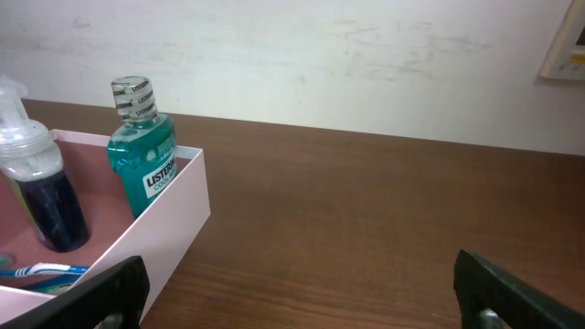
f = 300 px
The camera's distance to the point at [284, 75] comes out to 0.583 m.
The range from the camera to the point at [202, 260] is 0.311 m.
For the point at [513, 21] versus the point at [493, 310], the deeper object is the point at [513, 21].
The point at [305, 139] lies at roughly 0.571 m from the camera.
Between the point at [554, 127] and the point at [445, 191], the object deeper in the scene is the point at [554, 127].
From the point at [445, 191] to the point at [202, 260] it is 0.354 m.
